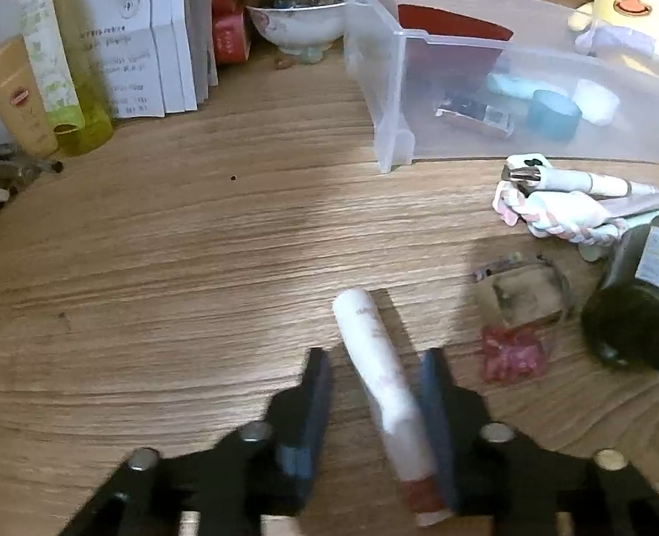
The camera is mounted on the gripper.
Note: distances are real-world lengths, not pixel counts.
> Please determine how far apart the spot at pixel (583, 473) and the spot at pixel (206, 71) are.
approx 31.1 centimetres
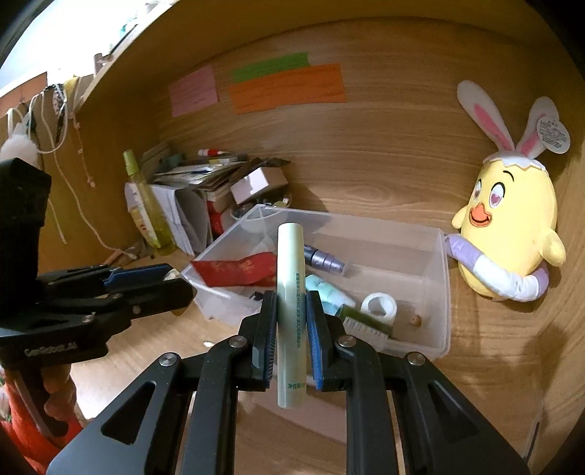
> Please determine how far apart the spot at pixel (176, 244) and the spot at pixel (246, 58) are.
approx 37.5 centimetres
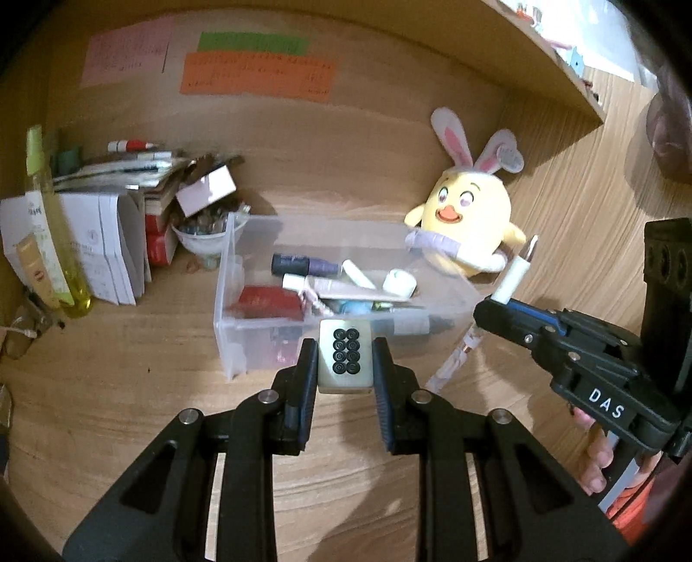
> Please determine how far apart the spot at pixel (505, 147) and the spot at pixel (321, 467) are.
approx 50.5 centimetres
